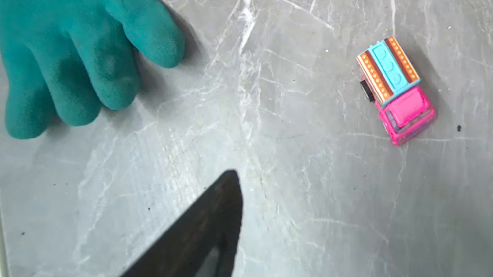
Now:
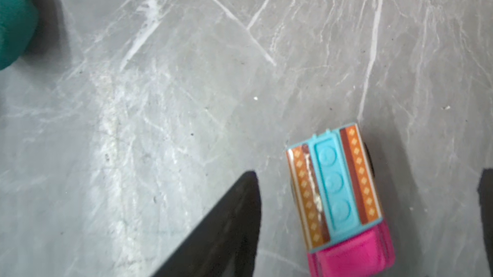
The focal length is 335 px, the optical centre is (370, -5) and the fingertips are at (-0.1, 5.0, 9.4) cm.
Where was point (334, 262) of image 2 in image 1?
[398, 107]
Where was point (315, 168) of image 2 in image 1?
[376, 61]
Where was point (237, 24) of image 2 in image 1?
[302, 11]
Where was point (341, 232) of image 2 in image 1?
[398, 88]
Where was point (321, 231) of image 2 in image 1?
[387, 91]
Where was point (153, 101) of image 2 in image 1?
[265, 67]
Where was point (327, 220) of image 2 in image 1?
[389, 85]
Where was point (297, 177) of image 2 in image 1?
[367, 69]
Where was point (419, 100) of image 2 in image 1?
[430, 27]
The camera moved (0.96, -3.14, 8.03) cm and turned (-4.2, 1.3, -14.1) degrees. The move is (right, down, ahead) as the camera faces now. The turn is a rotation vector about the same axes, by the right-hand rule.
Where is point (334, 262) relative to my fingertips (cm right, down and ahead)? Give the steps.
In image 1: (398, 107)
Lens distortion: small
With the camera's turn undone = (398, 107) rotated by (4.2, -1.3, 14.1) degrees = (365, 83)
Parallax in y = 83 − 262 = -179 px
Pixels from centre = 83 − (-5) = 88 px
Depth = (focal length × move down − pixels from centre × move ahead) / parallax = (335 × (-3.14) − 88 × 8.03) / (-179) = (-1051.9 − 706.64) / (-179) = -1758.54 / (-179) = 9.8 cm
Right of the camera ≈ -1.1 cm
Down from the camera ≈ 7.4 cm
Offset = (right, down, depth) − fingertips = (-1.1, 7.4, 9.8) − (-0.1, 5.0, 9.4) = (-1.0, 2.4, 0.4) cm
Between the fingers? no
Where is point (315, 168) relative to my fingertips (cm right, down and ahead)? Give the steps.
In image 1: (376, 61)
Lens distortion: small
With the camera's turn undone = (376, 61) rotated by (4.2, -1.3, 14.1) degrees = (355, 35)
Parallax in y = 35 − 168 = -133 px
Pixels from centre = 35 − (-5) = 40 px
Depth = (focal length × move down − pixels from centre × move ahead) / parallax = (335 × (-3.14) − 40 × 8.03) / (-133) = (-1051.9 − 321.2) / (-133) = -1373.1 / (-133) = 10.3 cm
Right of the camera ≈ -1.7 cm
Down from the camera ≈ 5.0 cm
Offset = (right, down, depth) − fingertips = (-1.7, 5.0, 10.3) − (-0.1, 5.0, 9.4) = (-1.6, 0.0, 0.9) cm
Between the fingers? maybe
